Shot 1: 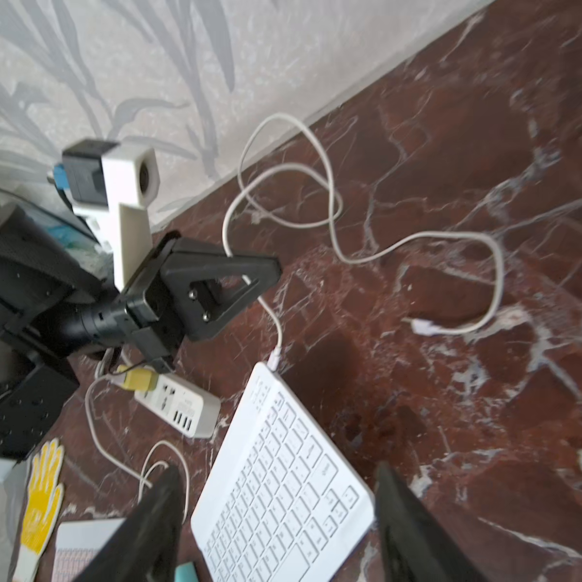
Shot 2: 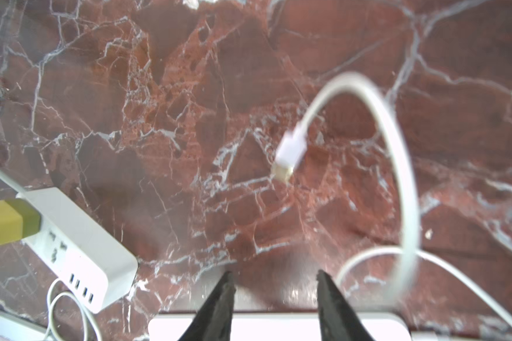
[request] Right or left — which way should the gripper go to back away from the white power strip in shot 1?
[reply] right
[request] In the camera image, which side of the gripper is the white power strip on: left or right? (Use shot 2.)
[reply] left
